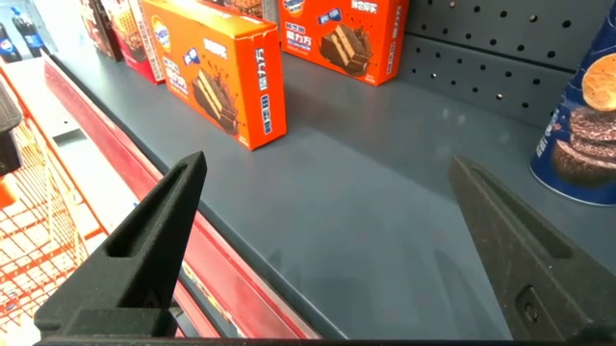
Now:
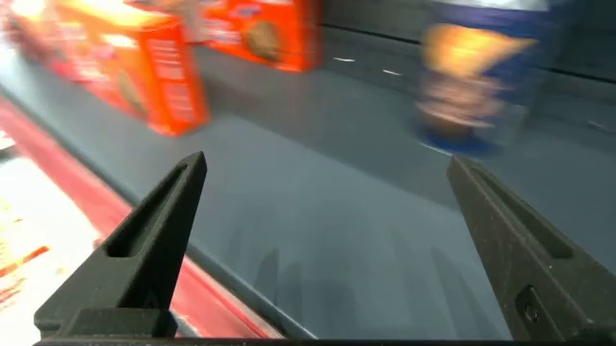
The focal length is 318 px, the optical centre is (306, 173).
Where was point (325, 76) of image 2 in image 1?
[405, 89]
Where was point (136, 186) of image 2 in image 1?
[214, 202]
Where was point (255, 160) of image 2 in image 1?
[338, 182]
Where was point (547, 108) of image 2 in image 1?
out of view
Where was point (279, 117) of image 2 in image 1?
[360, 134]
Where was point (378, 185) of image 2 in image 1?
hidden
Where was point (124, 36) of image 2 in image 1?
[215, 41]
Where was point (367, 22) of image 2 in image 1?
[460, 33]
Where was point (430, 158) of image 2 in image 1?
[539, 195]
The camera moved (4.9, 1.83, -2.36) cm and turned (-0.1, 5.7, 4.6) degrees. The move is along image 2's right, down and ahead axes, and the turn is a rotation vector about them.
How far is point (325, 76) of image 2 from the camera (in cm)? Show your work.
Same point in image 1: (405, 89)
Lens distortion: small
Without the rotation = (405, 89) rotated by (0.1, -5.7, -4.6) degrees = (364, 84)
Shift in x = 364 - 325 = 39 px
Pixels from centre = 364 - 306 = 58 px
Depth = (focal length * move right - pixels from centre * move ahead) / shift = (318 * 4.9 - 58 * (-2.36)) / 39 = (1558.2 - (-136.88)) / 39 = 1695.08 / 39 = 43.5 cm
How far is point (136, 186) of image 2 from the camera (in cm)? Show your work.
Same point in image 1: (214, 202)
Lens distortion: small
Without the rotation = (214, 202) rotated by (0.1, -5.7, -4.6) degrees = (181, 211)
Shift in x = 181 - 136 = 45 px
Pixels from centre = 181 - 306 = -125 px
Depth = (focal length * move right - pixels from centre * move ahead) / shift = (318 * 4.9 - (-125) * (-2.36)) / 45 = (1558.2 - 295) / 45 = 1263.2 / 45 = 28.1 cm
